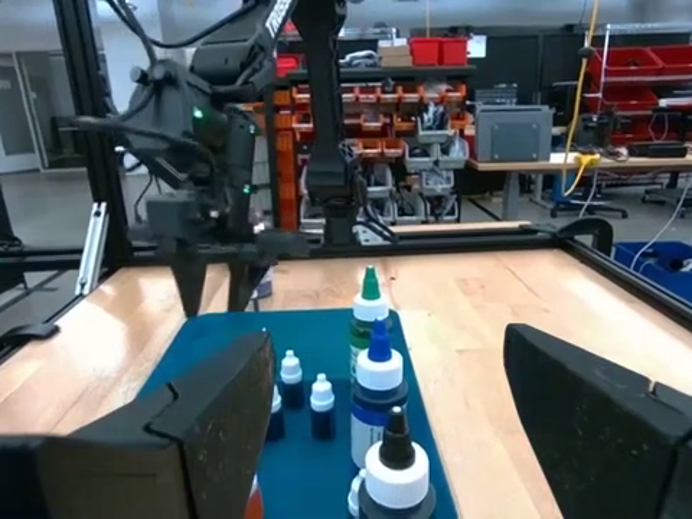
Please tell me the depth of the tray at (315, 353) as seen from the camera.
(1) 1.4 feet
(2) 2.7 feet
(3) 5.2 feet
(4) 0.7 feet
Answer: 1
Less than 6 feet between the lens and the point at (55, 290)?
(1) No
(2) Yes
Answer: 1
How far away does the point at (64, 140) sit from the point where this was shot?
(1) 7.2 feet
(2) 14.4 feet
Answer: 2
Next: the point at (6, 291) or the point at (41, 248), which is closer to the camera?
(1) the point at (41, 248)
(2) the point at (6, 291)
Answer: 1
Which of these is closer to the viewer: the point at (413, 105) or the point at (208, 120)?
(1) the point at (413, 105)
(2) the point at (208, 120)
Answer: 2
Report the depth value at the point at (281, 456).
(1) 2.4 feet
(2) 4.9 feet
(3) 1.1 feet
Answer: 3
